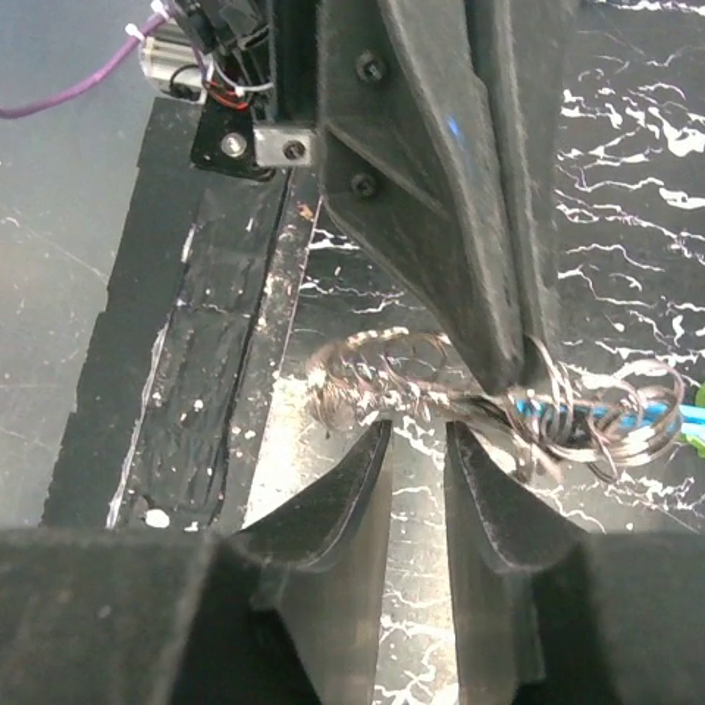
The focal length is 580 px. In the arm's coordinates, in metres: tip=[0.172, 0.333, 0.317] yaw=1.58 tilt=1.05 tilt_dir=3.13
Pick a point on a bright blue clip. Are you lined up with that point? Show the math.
Bright blue clip: pixel (702, 422)
Going straight down, the gripper lands at: (406, 454)
Gap right in the image ≈ 0.224 m
Gap up in the image ≈ 0.025 m
Image right, in the arm's axes = (cos(yaw), sin(yaw)) = (cos(1.58), sin(1.58)) = (-0.009, 1.000)
Image up, in the arm's axes = (-sin(yaw), cos(yaw)) = (-1.000, -0.009)
Move = gap right × image right + gap up × image up = 0.224 × (-0.009, 1.000) + 0.025 × (-1.000, -0.009) = (-0.027, 0.224) m
New position = tip + move = (0.172, 0.333) + (-0.027, 0.224) = (0.145, 0.557) m
Length of the move = √((-0.027)² + 0.224²) = 0.226 m
Lined up (within 0.02 m)? 0.226 ≥ 0.02, so no
